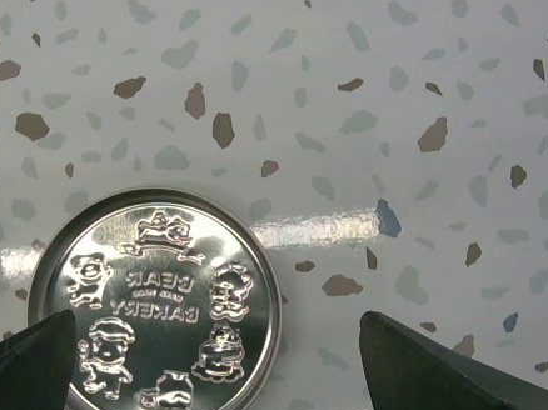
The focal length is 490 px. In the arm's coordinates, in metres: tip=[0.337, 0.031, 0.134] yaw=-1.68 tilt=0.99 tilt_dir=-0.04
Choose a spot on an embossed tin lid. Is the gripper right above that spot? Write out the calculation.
Embossed tin lid: at (168, 285)
Where the gripper would land: (239, 323)
Error right in the picture ~ -0.039 m
Error up in the picture ~ 0.020 m
Picture right, in the arm's axes = (cos(yaw), sin(yaw)) = (cos(-1.68), sin(-1.68)) = (-0.109, -0.994)
Picture up, in the arm's axes = (-sin(yaw), cos(yaw)) = (0.994, -0.109)
Move = error right * picture right + error up * picture up = -0.039 * (-0.109, -0.994) + 0.020 * (0.994, -0.109) = (0.024, 0.037) m
Target = tip + move = (0.337, 0.031) + (0.024, 0.037) = (0.361, 0.068) m
Length of the move = sqrt(0.024**2 + 0.037**2) = 0.044 m
Lined up (within 0.02 m)? 0.044 >= 0.02, so no
